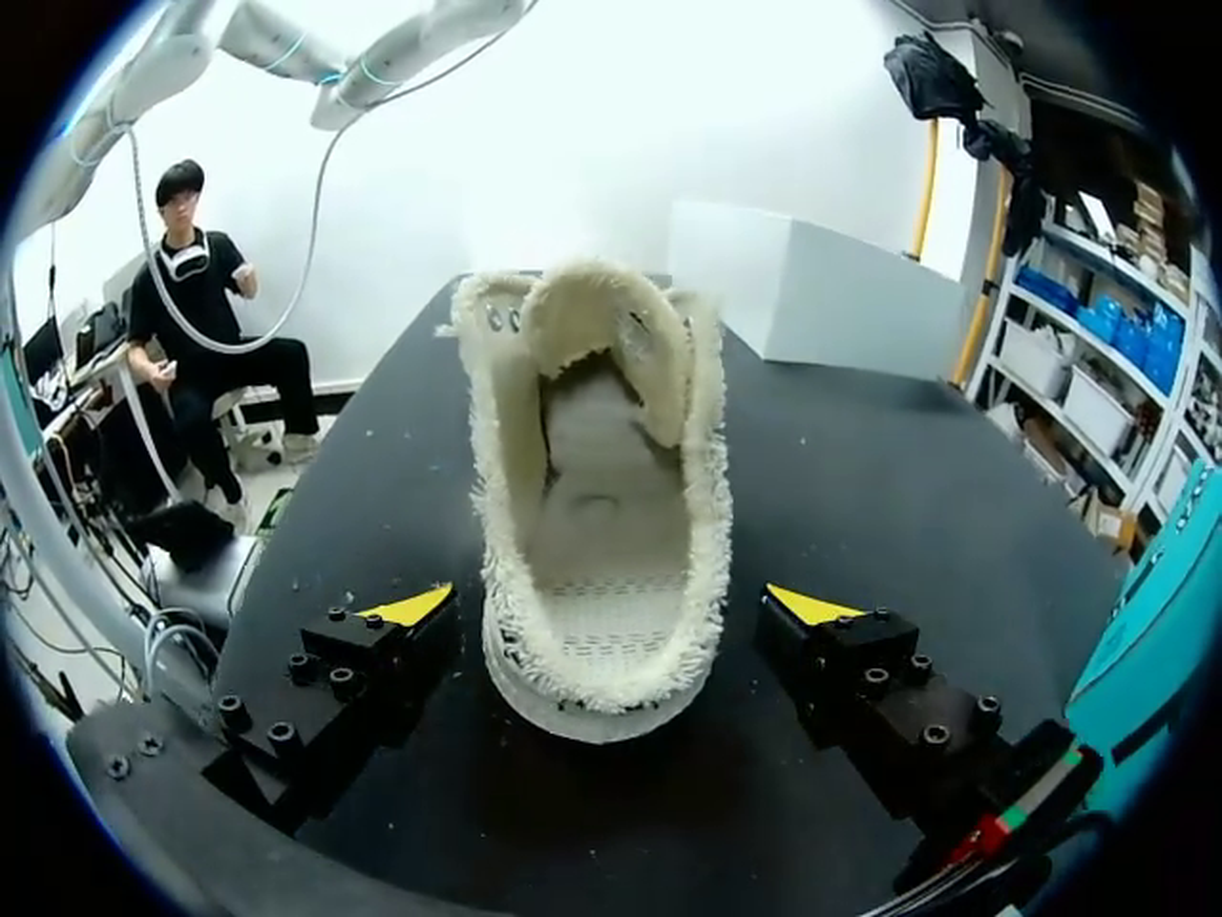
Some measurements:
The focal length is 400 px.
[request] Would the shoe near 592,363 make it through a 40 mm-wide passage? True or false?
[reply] False.
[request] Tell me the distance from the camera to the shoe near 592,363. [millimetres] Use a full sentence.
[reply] The distance from the camera to the shoe near 592,363 is 170 mm.
